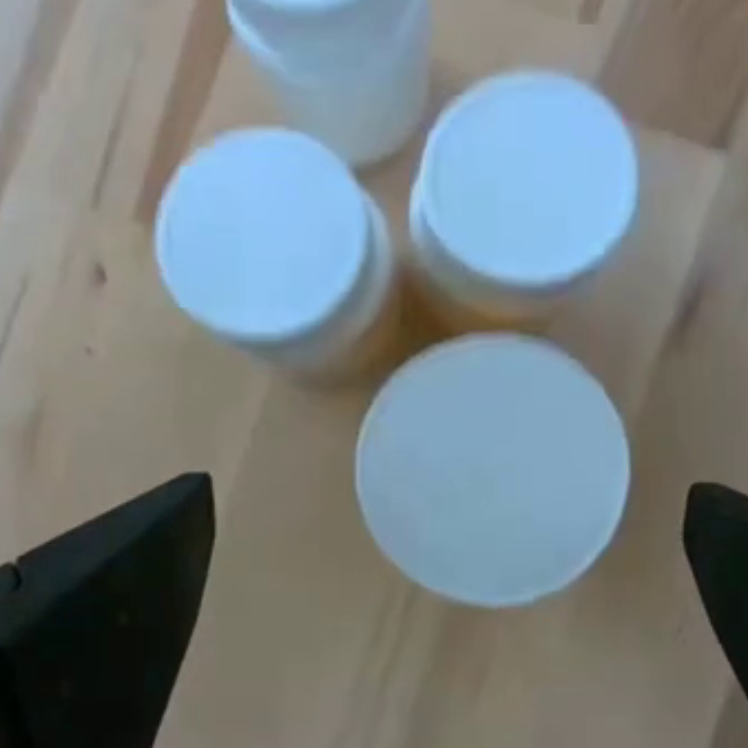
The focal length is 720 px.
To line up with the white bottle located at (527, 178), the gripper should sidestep right.
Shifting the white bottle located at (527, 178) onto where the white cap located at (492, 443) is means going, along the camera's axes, 0.6 centimeters to the left, 4.3 centimeters down and 0.1 centimeters forward.
